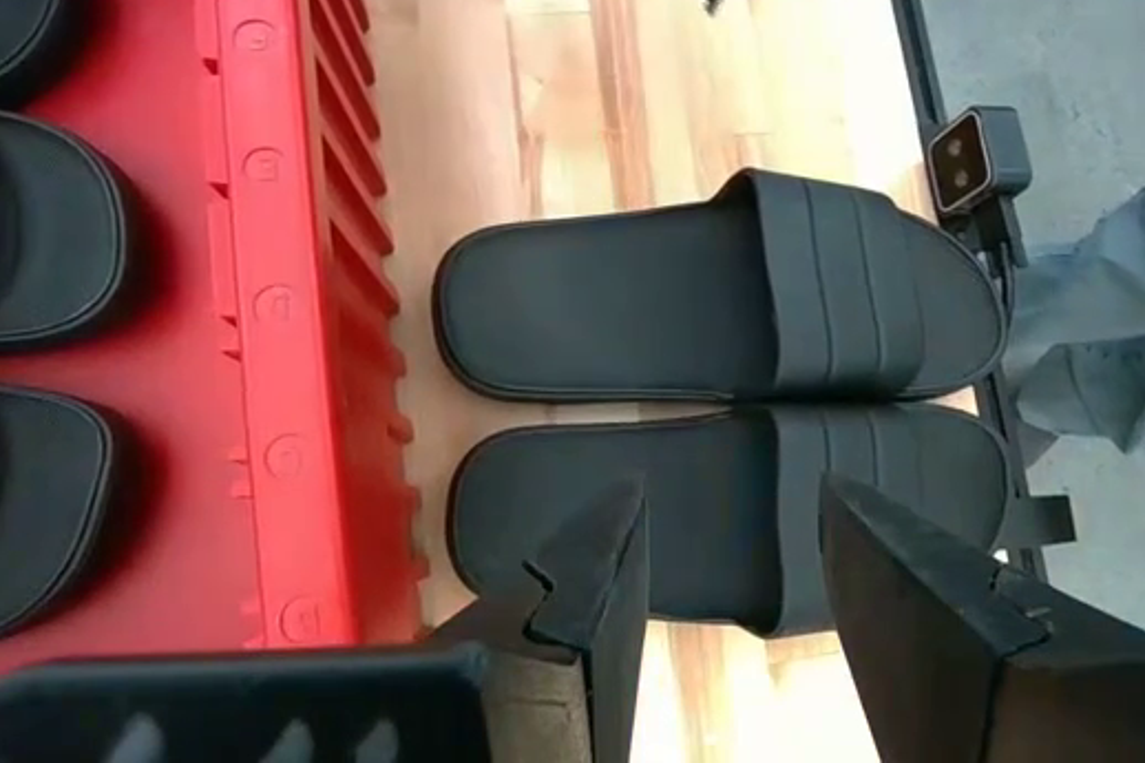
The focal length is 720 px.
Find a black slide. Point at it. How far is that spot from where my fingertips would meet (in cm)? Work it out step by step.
Where the fingertips would meet: pixel (735, 498), depth: about 11.0 cm
Black slide: pixel (779, 290), depth: about 31.2 cm
Ahead = object depth - fingertip depth = 31.2 - 11.0 = 20.2 cm
Right of the fingertips: about 3.8 cm
Down from the fingertips: about -5.5 cm
Distance = sqrt(ahead^2 + right^2 + down^2) = sqrt(20.2^2 + 3.8^2 + (-5.5)^2) = 21.3 cm
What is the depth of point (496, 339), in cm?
32.8
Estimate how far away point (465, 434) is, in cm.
34.7
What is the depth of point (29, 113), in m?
0.342
